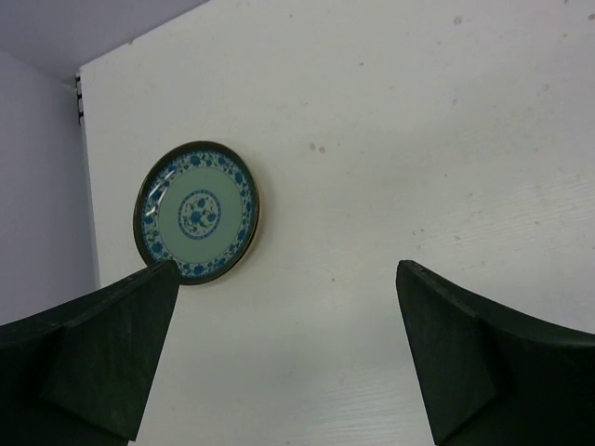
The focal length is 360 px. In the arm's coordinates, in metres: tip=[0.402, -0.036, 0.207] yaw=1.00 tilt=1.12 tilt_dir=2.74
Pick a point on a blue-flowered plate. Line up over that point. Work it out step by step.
Blue-flowered plate: at (197, 208)
Going straight down, the gripper lands at: (364, 288)
Offset right in the image: about -0.175 m
Offset up in the image: about 0.088 m
Image right, in the arm's axes = (cos(yaw), sin(yaw)) = (cos(1.00), sin(1.00)) = (0.540, 0.841)
Image up, in the arm's axes = (-sin(yaw), cos(yaw)) = (-0.841, 0.540)
Move = offset right * image right + offset up * image up = -0.175 * (0.540, 0.841) + 0.088 * (-0.841, 0.540) = (-0.169, -0.100) m
New position = tip + move = (0.402, -0.036) + (-0.169, -0.100) = (0.233, -0.136) m
Distance to move = sqrt((-0.169)^2 + (-0.100)^2) = 0.196 m
Already lined up (within 0.02 m)? 0.196 >= 0.02, so no
